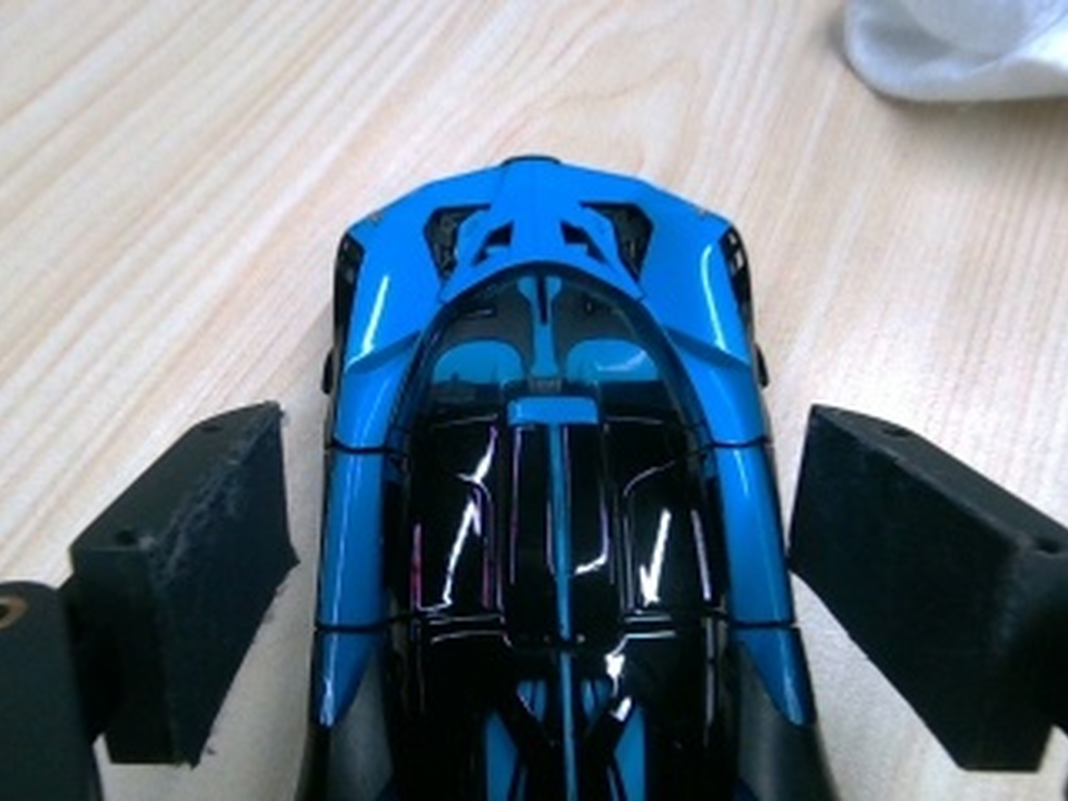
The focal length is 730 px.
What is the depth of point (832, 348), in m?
0.133
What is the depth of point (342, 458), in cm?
9.9
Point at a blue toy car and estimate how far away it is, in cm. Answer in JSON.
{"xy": [559, 659], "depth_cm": 7.2}
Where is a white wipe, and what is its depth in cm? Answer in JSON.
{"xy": [932, 48], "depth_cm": 15.0}
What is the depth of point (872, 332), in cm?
13.5
